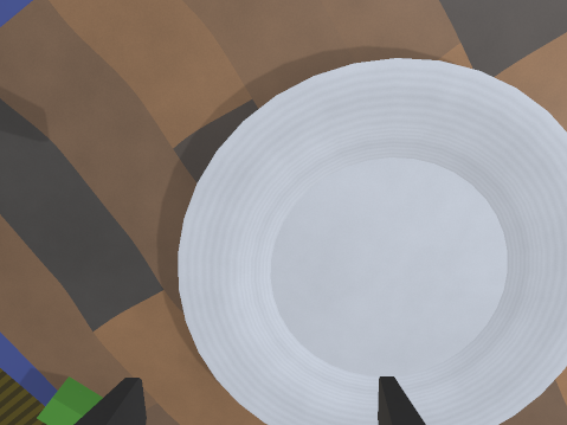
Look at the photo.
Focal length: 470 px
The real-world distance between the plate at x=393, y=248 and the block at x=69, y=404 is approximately 21.8 centimetres.
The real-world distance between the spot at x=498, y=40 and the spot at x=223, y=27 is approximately 14.4 centimetres.
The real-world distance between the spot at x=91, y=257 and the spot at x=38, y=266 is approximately 3.3 centimetres.
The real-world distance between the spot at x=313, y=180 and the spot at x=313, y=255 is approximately 4.5 centimetres.
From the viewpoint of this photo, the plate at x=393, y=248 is 27.1 centimetres away.
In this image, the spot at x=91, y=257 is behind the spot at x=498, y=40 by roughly 4.6 centimetres.
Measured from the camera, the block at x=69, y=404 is 29.5 centimetres away.
